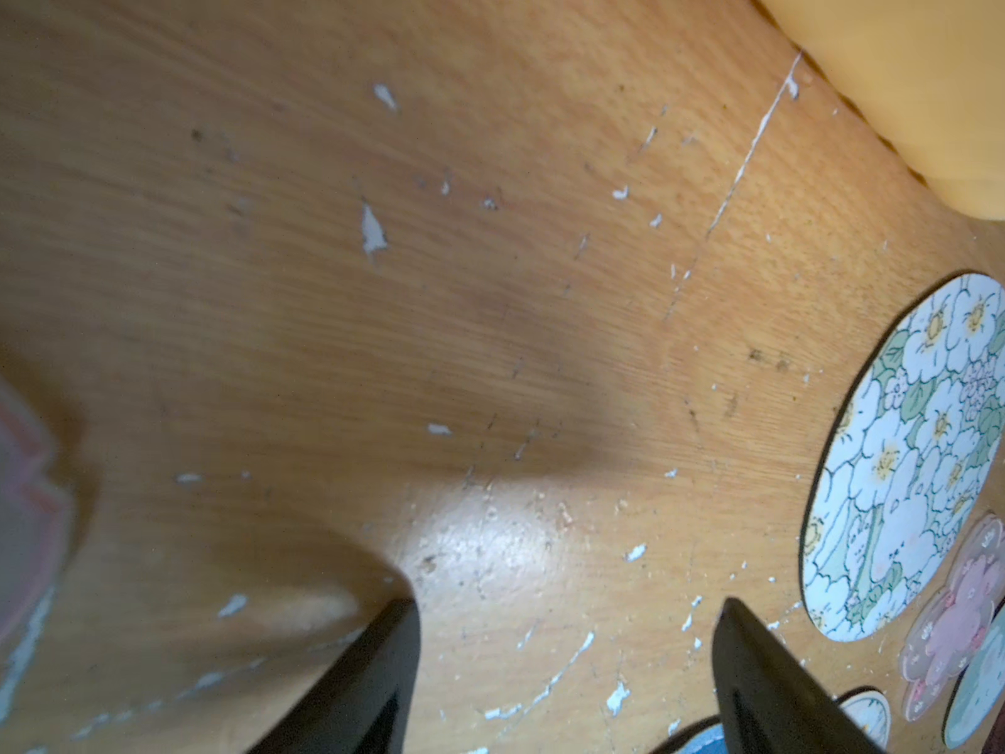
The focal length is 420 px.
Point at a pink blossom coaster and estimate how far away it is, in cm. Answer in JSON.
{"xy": [951, 626], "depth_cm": 30.7}
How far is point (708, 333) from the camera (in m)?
0.121
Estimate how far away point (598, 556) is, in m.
0.122
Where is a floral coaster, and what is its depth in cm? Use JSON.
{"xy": [917, 435], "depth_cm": 20.4}
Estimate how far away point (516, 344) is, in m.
0.094
